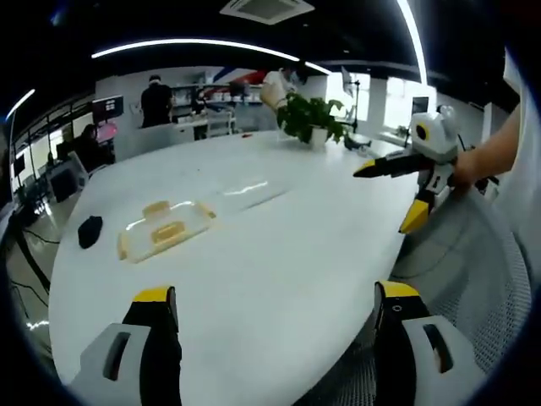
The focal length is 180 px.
- Which is further off, pixel (284, 204) or pixel (397, 112)?
= pixel (397, 112)
- How distant is pixel (284, 204) from pixel (292, 244)? [centimetres] Digits only.
= 12.5
- Of pixel (238, 148) and pixel (292, 244), which is a longer way from the camera?
= pixel (238, 148)
